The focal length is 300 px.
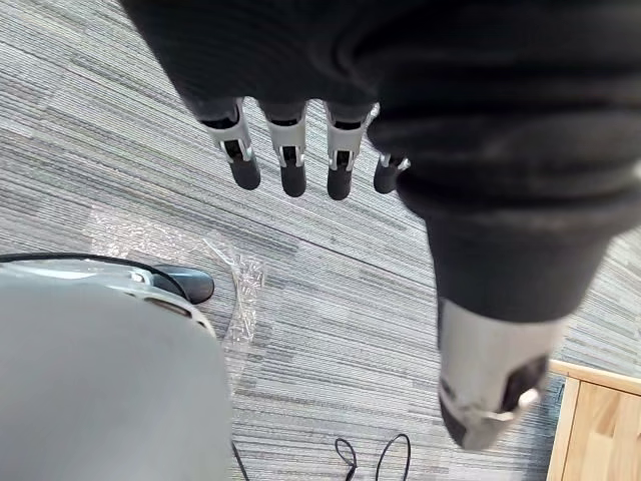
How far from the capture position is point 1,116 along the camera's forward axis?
447mm

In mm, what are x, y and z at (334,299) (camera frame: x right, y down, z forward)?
(14, 109, 667)

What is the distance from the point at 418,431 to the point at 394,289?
0.360 metres

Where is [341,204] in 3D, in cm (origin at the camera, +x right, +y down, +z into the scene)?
(3.0, -10.2, 68.0)

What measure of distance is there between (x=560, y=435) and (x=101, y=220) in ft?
3.872

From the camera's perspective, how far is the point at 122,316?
0.487 ft

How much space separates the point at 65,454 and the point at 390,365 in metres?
0.682

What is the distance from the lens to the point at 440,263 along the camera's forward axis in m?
0.060

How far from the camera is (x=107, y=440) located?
0.127m

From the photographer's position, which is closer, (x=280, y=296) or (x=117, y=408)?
(x=117, y=408)

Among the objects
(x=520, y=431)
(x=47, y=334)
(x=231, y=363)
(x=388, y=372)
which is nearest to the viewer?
(x=47, y=334)

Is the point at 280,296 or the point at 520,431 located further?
the point at 520,431

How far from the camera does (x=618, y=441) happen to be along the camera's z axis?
70.1cm

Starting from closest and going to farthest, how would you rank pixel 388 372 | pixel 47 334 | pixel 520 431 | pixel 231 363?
1. pixel 47 334
2. pixel 231 363
3. pixel 388 372
4. pixel 520 431

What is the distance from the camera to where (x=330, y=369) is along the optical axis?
26.00 inches

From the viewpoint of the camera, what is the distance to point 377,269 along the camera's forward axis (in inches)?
27.99

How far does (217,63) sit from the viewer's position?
6.3 centimetres

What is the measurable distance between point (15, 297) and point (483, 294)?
0.578 ft

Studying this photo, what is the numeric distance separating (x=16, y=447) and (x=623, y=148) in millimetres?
191

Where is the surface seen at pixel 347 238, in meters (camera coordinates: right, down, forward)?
(0.044, -0.025, 0.683)

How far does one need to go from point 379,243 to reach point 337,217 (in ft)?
0.401

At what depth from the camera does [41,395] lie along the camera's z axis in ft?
0.393
